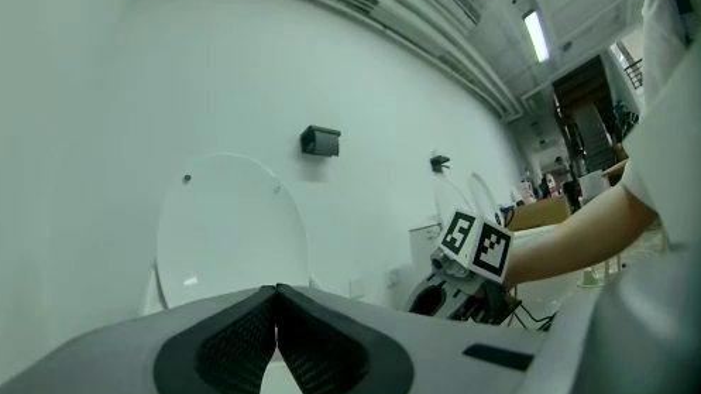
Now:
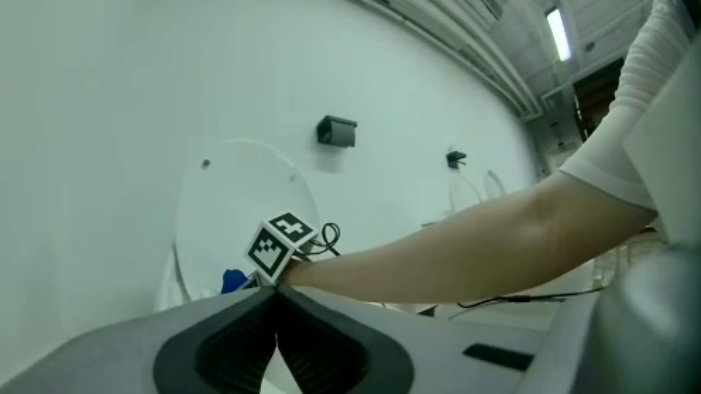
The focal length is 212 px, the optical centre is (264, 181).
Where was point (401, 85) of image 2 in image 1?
[382, 93]
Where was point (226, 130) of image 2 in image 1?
[208, 143]
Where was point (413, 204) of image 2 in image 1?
[399, 209]
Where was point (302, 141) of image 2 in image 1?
[286, 153]
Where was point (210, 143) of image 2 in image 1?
[191, 157]
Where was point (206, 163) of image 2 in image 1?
[187, 177]
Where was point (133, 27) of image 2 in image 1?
[114, 39]
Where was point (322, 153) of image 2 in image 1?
[306, 163]
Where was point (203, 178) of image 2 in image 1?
[185, 194]
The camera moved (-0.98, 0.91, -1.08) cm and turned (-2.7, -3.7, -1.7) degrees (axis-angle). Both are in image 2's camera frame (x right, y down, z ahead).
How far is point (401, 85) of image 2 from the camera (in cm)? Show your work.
Same point in image 1: (382, 93)
Lens distortion: too large to triangulate
Estimated depth ~ 126.7 cm
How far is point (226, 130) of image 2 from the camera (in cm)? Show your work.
Same point in image 1: (208, 143)
Lens distortion: small
Corrected for the turn = (208, 143) rotated by (2.7, 3.7, 1.7) degrees = (223, 132)
Parallax in x = 223 - 226 = -3 px, too small to triangulate
Estimated depth ~ 89.2 cm
